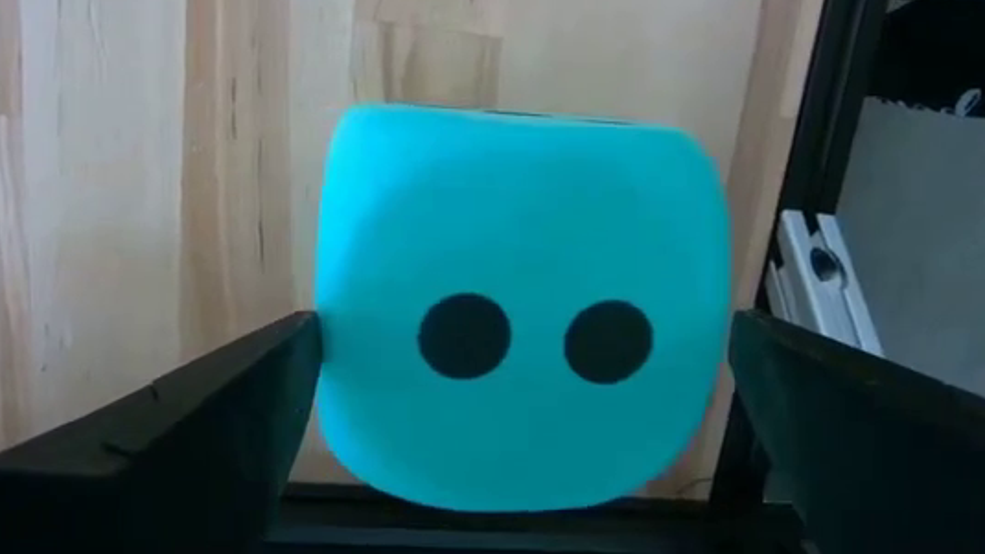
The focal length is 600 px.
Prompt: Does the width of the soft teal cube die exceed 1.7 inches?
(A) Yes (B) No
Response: (A)

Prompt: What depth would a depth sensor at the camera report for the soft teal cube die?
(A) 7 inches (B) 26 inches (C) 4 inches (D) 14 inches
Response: (C)

